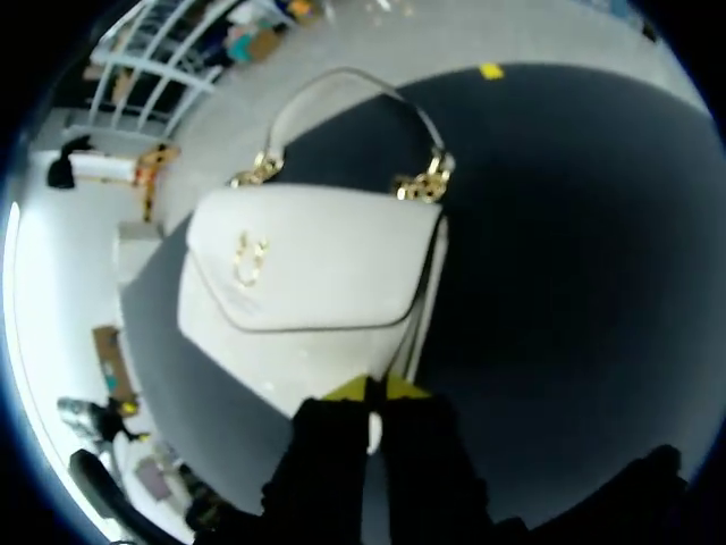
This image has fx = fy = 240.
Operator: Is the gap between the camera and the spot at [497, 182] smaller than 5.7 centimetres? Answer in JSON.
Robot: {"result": false}
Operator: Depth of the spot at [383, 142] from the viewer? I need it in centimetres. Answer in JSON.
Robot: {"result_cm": 15.0}
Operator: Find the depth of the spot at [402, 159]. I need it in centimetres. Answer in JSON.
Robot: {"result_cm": 14.6}
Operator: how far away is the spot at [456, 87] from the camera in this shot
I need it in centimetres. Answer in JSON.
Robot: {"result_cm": 12.6}
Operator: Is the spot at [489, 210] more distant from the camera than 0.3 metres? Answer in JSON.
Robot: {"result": false}
